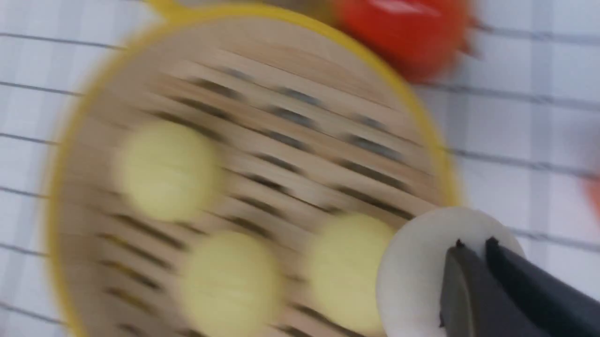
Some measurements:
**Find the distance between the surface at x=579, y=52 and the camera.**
26.5 cm.

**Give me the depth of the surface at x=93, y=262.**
25.2 cm.

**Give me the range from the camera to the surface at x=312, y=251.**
22.2 cm.

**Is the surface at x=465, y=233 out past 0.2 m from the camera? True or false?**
False.

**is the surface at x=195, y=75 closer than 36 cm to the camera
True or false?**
True.

